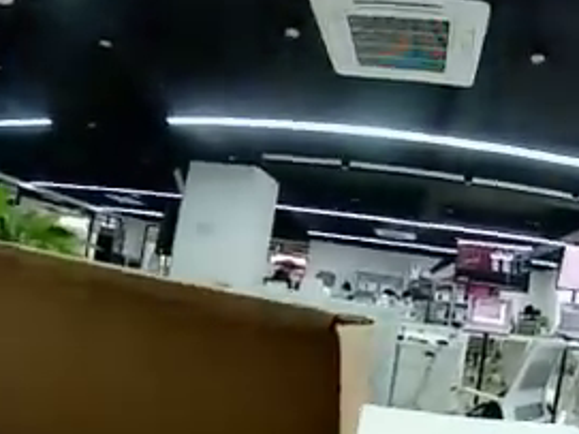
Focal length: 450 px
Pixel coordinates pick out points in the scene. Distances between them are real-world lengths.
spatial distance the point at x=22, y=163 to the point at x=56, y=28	2.88m
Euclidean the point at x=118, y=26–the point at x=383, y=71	1.91m
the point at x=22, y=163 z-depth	5.13m
